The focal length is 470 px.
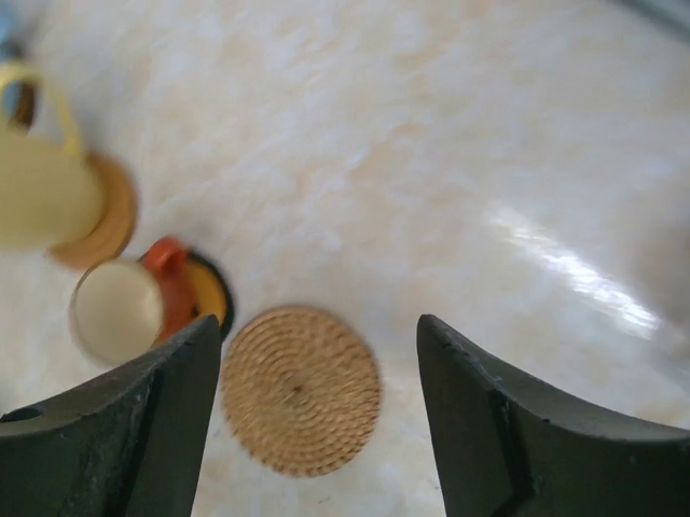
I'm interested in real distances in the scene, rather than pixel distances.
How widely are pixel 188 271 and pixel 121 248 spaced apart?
5.9 centimetres

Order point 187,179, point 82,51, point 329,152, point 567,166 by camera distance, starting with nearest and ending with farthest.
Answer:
point 567,166 < point 329,152 < point 187,179 < point 82,51

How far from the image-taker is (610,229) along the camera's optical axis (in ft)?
0.858

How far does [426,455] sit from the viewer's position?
27.9 centimetres

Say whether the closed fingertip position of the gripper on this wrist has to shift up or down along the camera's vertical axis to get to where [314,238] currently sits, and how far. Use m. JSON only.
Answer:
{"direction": "up", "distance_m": 0.034}

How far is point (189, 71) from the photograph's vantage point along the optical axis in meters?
0.327

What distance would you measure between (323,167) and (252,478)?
20.9cm

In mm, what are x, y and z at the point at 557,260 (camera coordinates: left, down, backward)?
(-121, 1, -267)

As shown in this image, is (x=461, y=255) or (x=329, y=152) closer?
(x=461, y=255)

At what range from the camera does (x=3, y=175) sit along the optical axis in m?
0.240

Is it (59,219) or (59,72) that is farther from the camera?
(59,72)

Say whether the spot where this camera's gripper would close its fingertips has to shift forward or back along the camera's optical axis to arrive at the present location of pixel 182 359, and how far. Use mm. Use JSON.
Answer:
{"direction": "back", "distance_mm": 43}

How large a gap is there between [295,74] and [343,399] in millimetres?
213

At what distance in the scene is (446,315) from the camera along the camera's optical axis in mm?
280

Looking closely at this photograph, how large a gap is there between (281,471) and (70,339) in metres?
0.187

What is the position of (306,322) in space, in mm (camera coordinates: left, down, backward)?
(25, 41, -297)

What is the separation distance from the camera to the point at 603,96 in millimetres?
265

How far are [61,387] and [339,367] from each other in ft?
0.711

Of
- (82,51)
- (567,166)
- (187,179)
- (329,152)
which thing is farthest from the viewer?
(82,51)

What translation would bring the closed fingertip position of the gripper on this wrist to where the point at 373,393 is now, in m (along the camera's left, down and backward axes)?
(-0.026, 0.061, -0.137)

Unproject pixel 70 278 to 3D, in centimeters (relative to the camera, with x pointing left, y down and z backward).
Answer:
(20.7, 1.5, -34.2)

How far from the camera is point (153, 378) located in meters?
0.091

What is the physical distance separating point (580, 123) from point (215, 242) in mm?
238

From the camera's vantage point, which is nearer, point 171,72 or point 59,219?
point 59,219

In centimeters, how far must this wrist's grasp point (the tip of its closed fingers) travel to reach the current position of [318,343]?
14.9

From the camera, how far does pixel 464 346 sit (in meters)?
0.114

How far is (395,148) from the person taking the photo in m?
0.291
